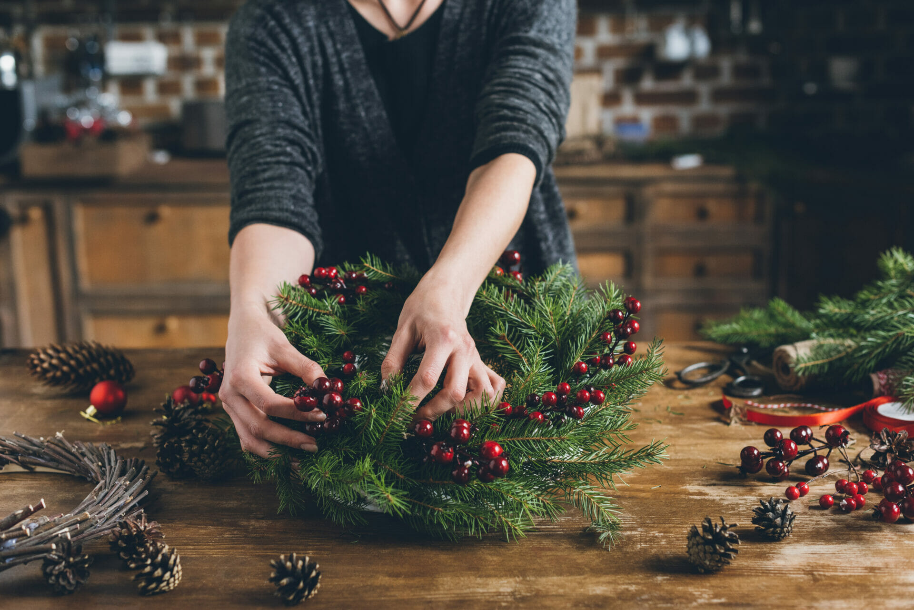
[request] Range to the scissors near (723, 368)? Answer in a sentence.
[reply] Measured from the camera, the scissors near (723, 368) is 45.5 in away.
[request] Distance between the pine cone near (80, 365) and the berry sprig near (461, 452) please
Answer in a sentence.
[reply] Measured point to point, the pine cone near (80, 365) and the berry sprig near (461, 452) are 21.2 in apart.
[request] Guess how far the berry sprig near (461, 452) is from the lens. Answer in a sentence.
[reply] The distance between the lens and the berry sprig near (461, 452) is 33.1 in.
